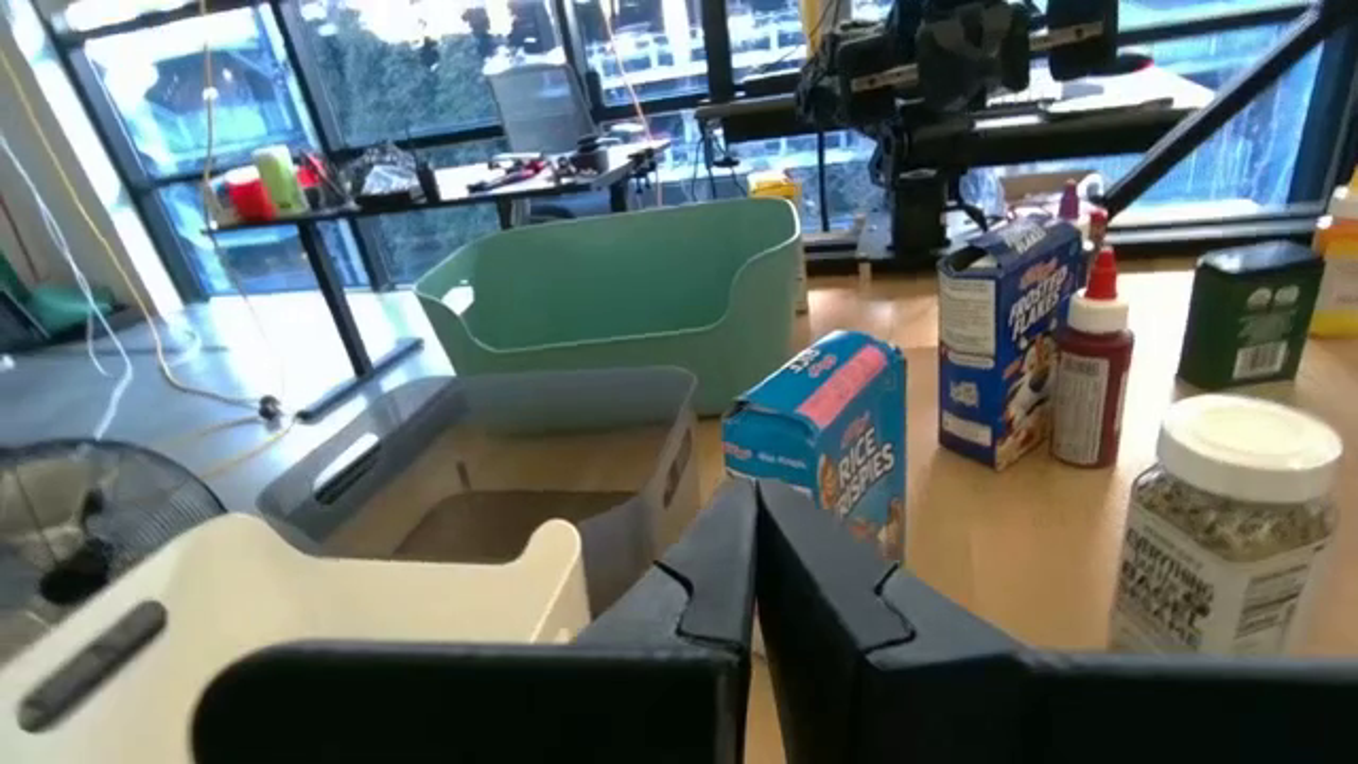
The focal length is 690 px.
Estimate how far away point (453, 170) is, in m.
2.370
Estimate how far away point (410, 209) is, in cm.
207.3
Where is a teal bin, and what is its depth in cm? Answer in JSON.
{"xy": [658, 287], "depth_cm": 60.9}
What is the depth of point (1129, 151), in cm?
98.8
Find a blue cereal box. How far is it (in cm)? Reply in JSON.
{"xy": [813, 427], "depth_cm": 22.7}
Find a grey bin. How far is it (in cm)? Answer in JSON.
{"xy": [474, 457], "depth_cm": 45.6}
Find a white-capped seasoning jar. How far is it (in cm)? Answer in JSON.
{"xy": [1227, 512], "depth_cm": 20.9}
